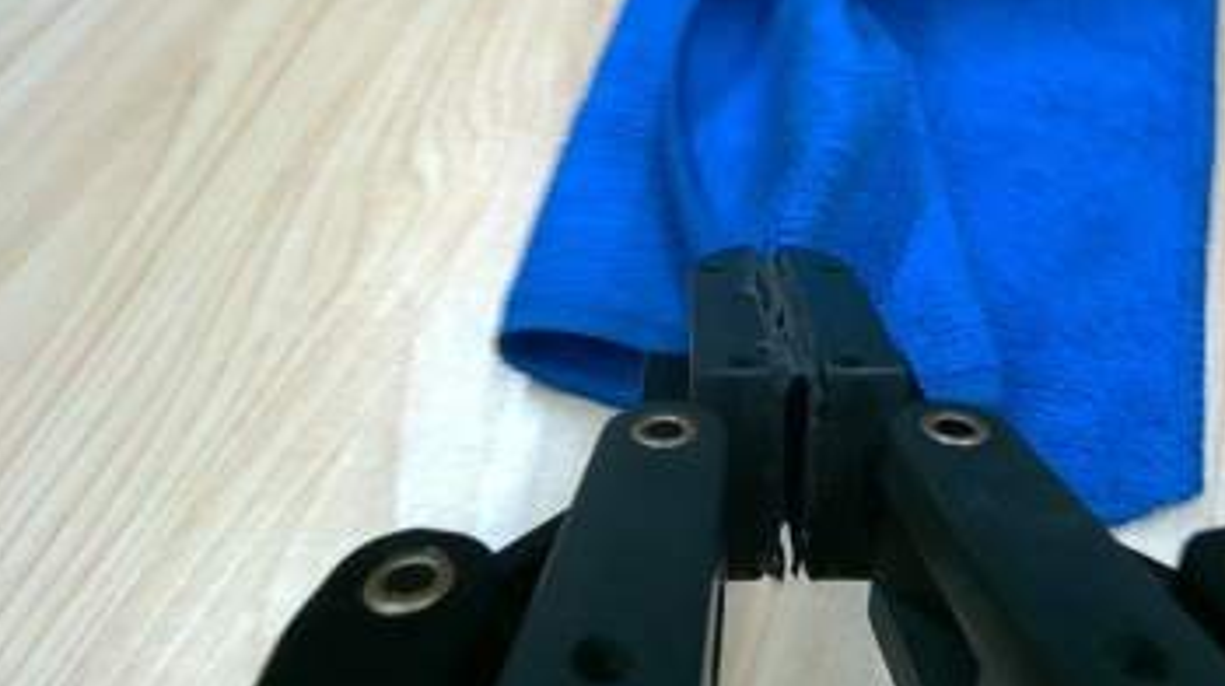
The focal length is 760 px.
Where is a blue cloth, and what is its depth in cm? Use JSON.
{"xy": [901, 92], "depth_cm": 15.3}
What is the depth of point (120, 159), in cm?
18.2
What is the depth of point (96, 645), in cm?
13.1
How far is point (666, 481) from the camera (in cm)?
7.0
